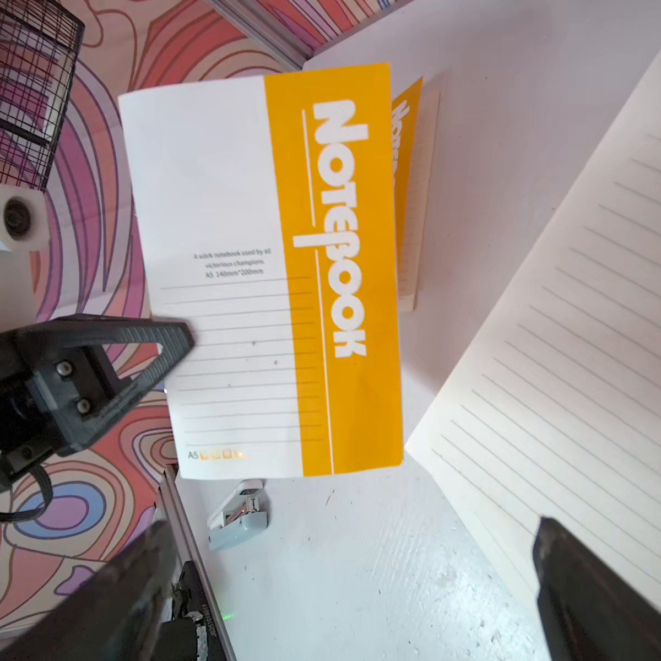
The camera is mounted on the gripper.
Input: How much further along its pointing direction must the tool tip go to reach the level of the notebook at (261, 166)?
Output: In the gripper's forward direction, the gap from the tips to the notebook at (261, 166) measures 0.151 m.
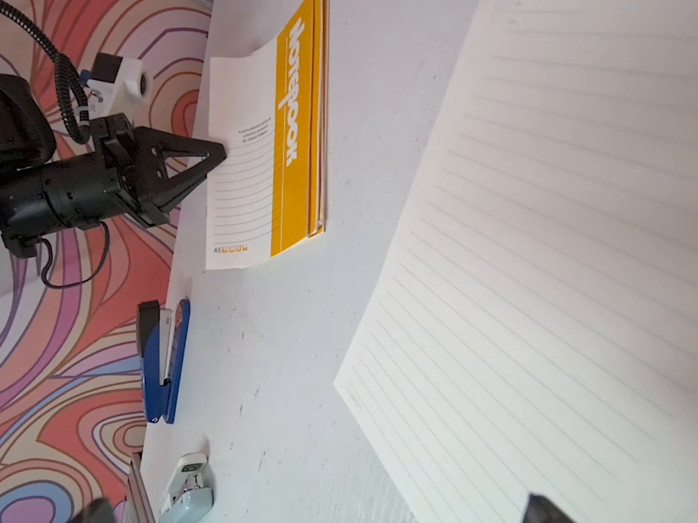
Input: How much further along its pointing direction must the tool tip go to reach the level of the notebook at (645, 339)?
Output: In the gripper's forward direction, the gap from the tips to the notebook at (645, 339) measures 0.048 m.
